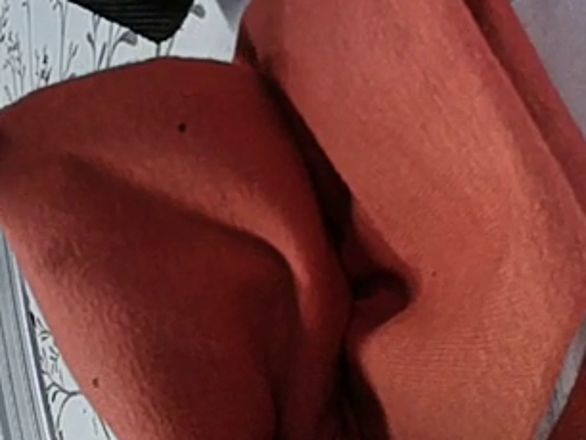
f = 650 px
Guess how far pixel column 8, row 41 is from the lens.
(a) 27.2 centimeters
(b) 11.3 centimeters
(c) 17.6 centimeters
(a)
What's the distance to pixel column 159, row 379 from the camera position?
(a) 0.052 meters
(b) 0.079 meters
(b)
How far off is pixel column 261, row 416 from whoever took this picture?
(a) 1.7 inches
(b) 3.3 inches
(b)
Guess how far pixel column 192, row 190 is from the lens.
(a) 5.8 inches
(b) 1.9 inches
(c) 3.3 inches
(c)
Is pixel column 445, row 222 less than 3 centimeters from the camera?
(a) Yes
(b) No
(b)
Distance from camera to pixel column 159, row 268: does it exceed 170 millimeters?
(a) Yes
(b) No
(b)
